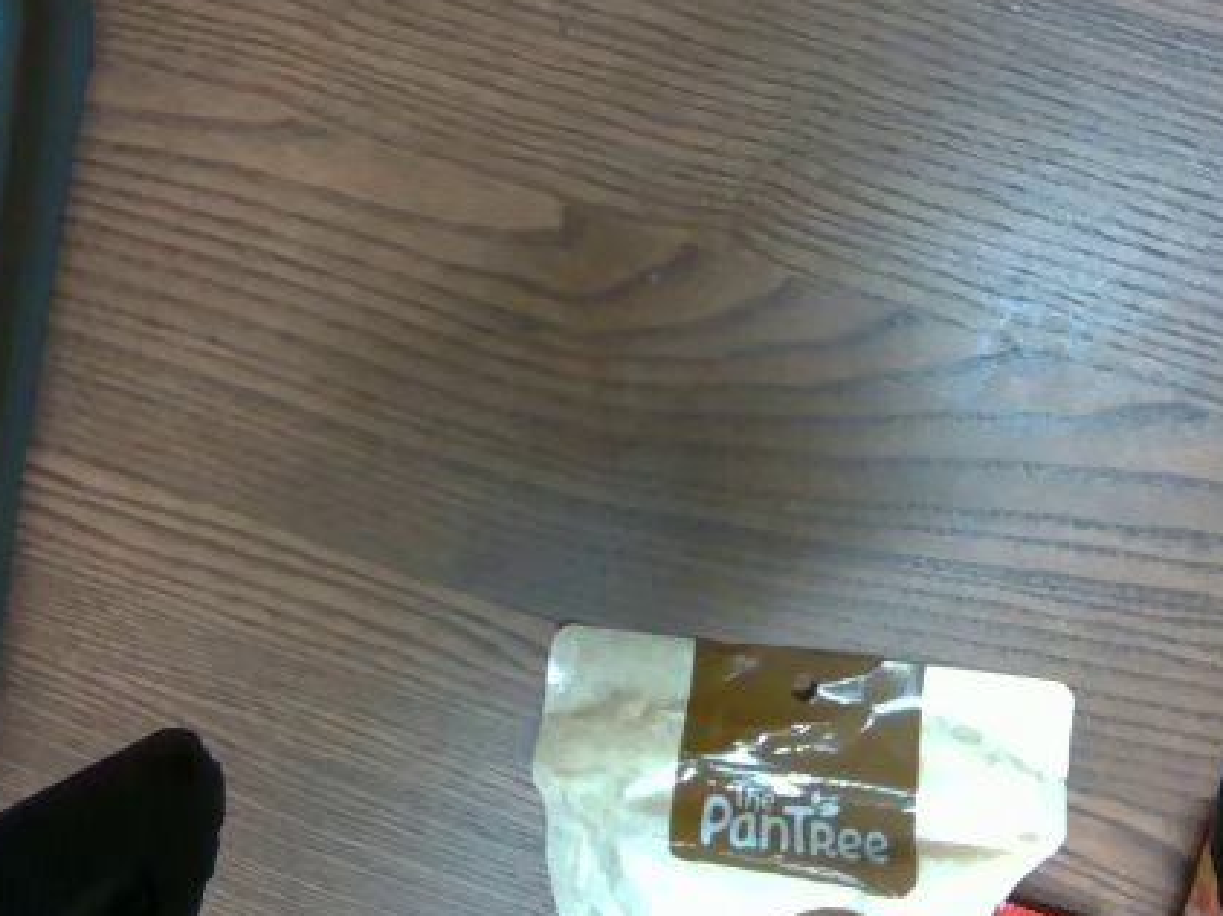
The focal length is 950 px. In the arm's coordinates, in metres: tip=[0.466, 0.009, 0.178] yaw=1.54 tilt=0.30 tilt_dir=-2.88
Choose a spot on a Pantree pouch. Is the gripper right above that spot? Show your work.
Pantree pouch: pixel (804, 798)
Where the gripper would land: (756, 465)
Offset right in the image ~ 0.016 m
Offset up in the image ~ -0.094 m
Image right, in the arm's axes = (cos(yaw), sin(yaw)) = (cos(1.54), sin(1.54)) = (0.031, 1.000)
Image up, in the arm's axes = (-sin(yaw), cos(yaw)) = (-1.000, 0.031)
Move = offset right * image right + offset up * image up = 0.016 * (0.031, 1.000) + (-0.094) * (-1.000, 0.031) = (0.094, 0.013) m
Target = tip + move = (0.466, 0.009) + (0.094, 0.013) = (0.560, 0.022) m
Distance to move = sqrt(0.094**2 + 0.013**2) = 0.095 m
Lined up (within 0.02 m)? 0.095 >= 0.02, so no
